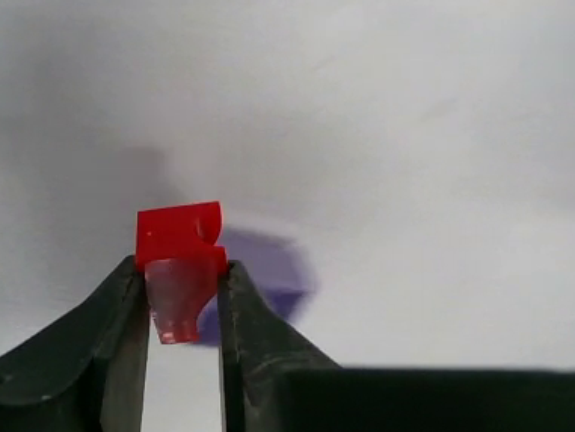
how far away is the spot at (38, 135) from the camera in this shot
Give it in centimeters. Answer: Around 14.9 centimeters.
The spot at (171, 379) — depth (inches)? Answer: The camera is 8.9 inches from the spot at (171, 379).
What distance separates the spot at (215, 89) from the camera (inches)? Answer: That's 6.1 inches.
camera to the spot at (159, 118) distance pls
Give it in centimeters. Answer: About 15.5 centimeters from the camera.
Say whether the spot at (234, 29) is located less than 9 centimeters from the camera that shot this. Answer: no
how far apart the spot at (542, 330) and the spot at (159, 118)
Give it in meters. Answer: It comes to 0.187 meters.
